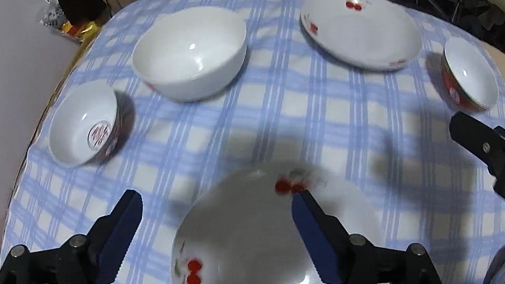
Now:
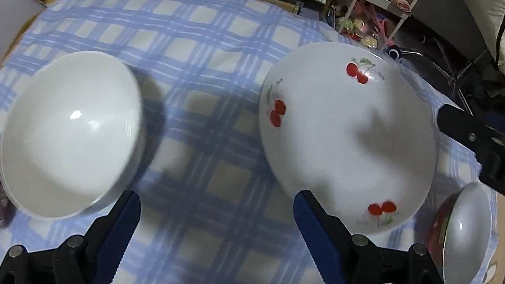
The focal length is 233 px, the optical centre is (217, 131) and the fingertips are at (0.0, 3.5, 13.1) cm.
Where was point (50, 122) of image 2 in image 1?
[165, 58]
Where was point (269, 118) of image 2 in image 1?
[309, 30]
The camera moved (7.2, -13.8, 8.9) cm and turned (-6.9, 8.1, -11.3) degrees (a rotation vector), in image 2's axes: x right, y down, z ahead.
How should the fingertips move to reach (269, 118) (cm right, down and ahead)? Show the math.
Same point in image 1: (309, 30)
Lens distortion: too large to triangulate
Estimated depth ≈ 18.7 cm
Right of the camera = (x − centre x) × depth / focal length = (269 − 217) × 18.7 / 233 = 4.2 cm
Down from the camera = (y − centre y) × depth / focal length = (118 − 131) × 18.7 / 233 = -1.0 cm
Offset = (right, down, depth) − fingertips = (4.2, -1.0, 18.7) − (0.0, 3.5, 13.1) = (4.2, -4.5, 5.6) cm
Between the fingers? no
